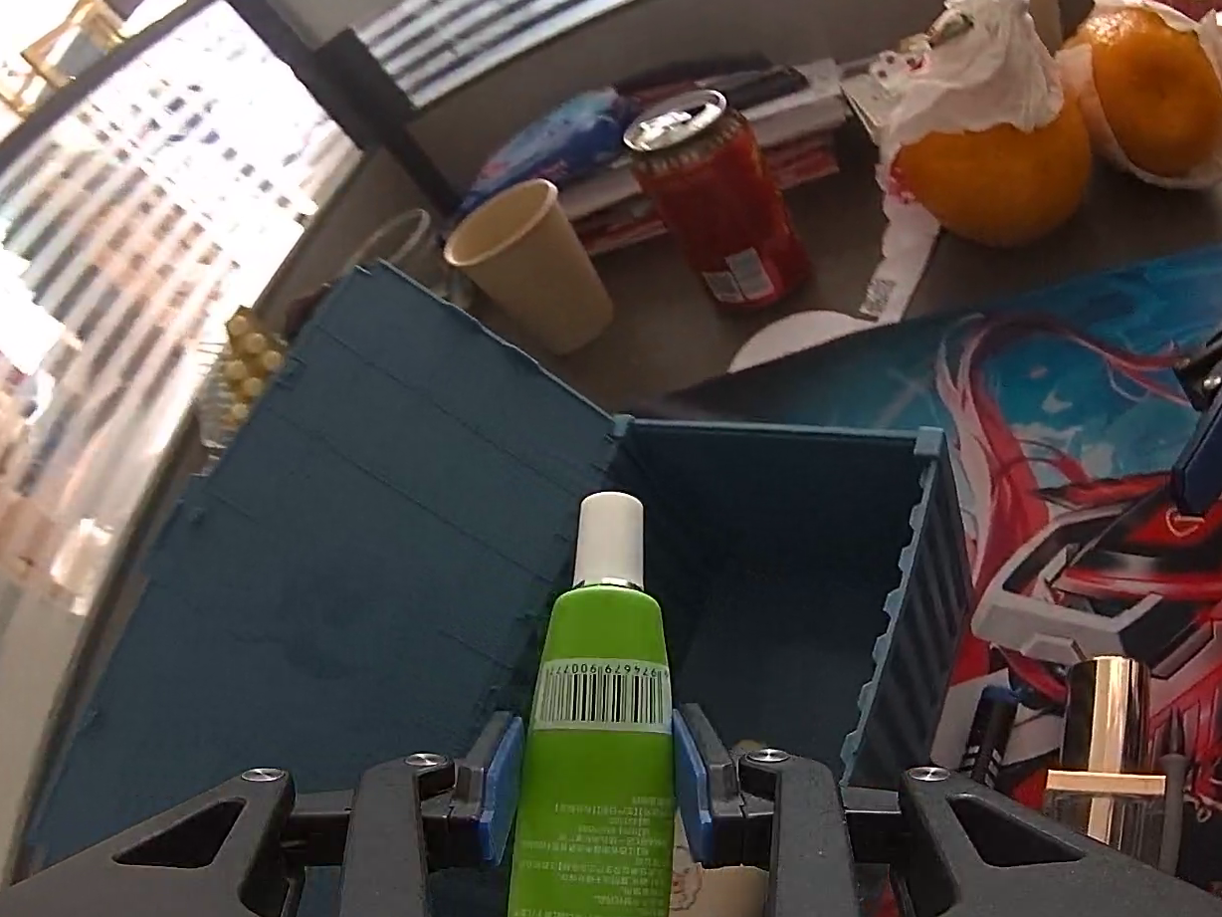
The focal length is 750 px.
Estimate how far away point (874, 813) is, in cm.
8.9
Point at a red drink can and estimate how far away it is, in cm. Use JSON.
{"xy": [703, 170], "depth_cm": 31.3}
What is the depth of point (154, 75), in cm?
38.8
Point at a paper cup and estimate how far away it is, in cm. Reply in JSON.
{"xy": [514, 247], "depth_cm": 38.2}
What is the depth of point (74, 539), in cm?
34.9
